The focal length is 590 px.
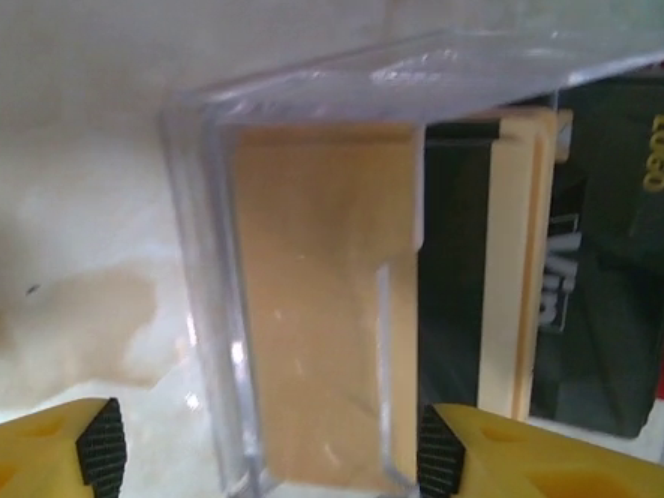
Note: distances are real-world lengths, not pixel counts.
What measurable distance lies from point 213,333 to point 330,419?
33 millimetres

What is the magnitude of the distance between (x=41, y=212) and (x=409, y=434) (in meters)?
0.091

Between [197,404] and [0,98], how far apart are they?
0.081 metres

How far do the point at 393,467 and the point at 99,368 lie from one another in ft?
0.231

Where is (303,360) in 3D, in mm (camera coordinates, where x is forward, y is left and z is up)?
(132, 7, -25)

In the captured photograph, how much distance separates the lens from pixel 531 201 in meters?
0.111

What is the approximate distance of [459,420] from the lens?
8.6cm

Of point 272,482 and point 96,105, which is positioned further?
point 272,482

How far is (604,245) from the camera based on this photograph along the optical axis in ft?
0.435

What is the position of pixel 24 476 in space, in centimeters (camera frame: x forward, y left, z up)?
(6.5, 3.5, -2.6)

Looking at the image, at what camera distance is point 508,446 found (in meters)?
0.079

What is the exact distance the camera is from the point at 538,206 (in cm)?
11.2

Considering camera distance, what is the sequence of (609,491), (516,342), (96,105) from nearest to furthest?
1. (609,491)
2. (96,105)
3. (516,342)

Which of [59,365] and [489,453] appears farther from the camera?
[59,365]

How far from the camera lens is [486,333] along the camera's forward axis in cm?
12.3

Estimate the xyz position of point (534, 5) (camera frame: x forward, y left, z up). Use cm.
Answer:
(20.0, -6.7, 8.1)

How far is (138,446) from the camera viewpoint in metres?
0.128

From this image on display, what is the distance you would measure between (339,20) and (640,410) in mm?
115

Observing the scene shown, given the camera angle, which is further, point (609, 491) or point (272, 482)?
point (272, 482)

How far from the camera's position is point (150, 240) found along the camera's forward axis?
116 mm

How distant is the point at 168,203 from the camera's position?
0.116 meters

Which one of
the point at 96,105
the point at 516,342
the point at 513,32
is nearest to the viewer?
the point at 96,105

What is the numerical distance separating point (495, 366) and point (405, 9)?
0.091 metres
